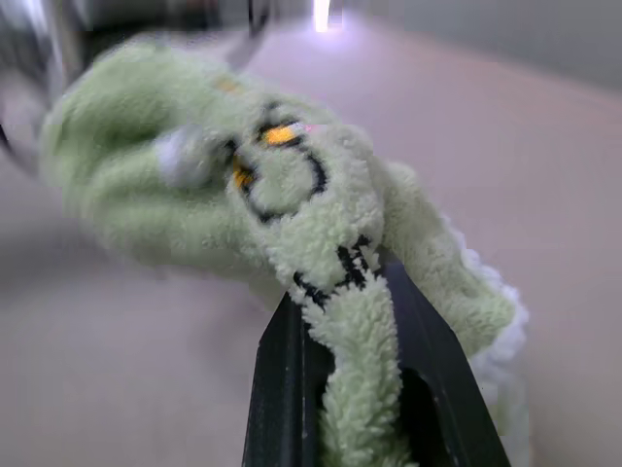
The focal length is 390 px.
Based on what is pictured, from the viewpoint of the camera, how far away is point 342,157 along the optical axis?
0.257 ft

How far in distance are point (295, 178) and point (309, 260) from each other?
0.018 metres

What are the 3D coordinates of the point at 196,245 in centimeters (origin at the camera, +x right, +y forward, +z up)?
(-2.7, 9.5, -0.3)

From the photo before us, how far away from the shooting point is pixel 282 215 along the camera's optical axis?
2.82 inches

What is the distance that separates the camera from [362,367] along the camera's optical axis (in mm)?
59

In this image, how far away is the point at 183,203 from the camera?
0.319 feet

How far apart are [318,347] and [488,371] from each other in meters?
0.065

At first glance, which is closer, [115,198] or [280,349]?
[280,349]

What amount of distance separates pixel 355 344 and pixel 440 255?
0.068 metres

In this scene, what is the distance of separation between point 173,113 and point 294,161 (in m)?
0.044

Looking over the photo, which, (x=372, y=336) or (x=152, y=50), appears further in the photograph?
(x=152, y=50)

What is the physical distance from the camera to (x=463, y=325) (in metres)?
0.109

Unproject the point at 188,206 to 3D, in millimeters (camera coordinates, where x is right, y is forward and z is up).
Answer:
(-30, 97, 7)

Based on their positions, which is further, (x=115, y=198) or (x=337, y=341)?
(x=115, y=198)

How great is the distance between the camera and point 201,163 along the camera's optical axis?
3.58 inches

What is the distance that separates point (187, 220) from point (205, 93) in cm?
3.4

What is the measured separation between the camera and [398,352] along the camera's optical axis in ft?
0.196

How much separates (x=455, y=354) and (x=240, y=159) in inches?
2.28

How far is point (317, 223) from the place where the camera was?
0.068 metres

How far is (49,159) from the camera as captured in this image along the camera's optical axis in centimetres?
10.7

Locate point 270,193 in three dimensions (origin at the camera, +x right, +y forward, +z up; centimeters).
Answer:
(-0.7, 7.5, 0.8)
